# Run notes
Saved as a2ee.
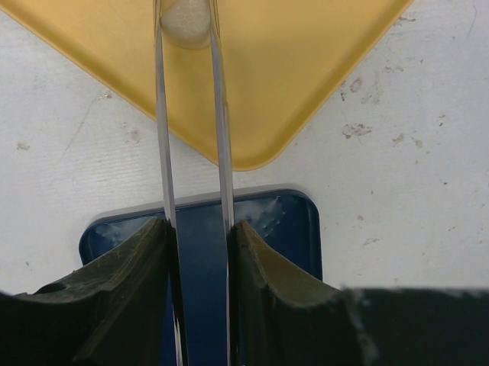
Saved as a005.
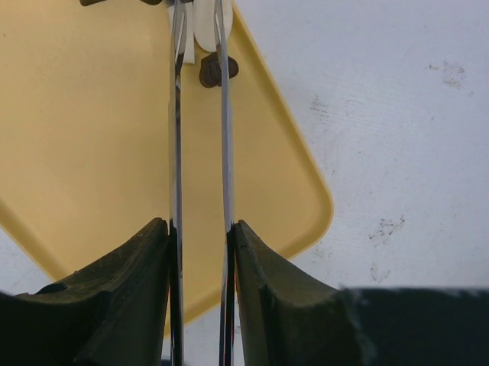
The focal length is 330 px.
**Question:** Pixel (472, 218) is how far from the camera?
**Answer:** Approximately 347 millimeters.

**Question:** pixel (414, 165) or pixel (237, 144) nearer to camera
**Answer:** Pixel (237, 144).

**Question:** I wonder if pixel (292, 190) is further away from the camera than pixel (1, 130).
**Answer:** Yes

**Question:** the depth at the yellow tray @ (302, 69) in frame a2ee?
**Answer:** Estimated at 226 millimeters.

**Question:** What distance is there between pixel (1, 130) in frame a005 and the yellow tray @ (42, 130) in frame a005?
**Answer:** ~27 millimeters

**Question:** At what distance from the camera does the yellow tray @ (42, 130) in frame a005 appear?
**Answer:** About 220 millimeters.

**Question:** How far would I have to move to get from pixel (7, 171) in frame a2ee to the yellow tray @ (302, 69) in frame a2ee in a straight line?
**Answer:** About 218 millimeters.

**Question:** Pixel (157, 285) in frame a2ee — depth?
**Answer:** Estimated at 112 millimeters.

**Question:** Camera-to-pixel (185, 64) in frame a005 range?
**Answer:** 232 millimeters from the camera.

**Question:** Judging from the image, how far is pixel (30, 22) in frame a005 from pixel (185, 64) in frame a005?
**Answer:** Straight line: 103 millimeters.

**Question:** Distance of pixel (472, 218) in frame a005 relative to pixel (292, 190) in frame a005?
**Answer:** Roughly 197 millimeters in a straight line.

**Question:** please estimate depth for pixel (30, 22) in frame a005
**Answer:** That's 201 millimeters.

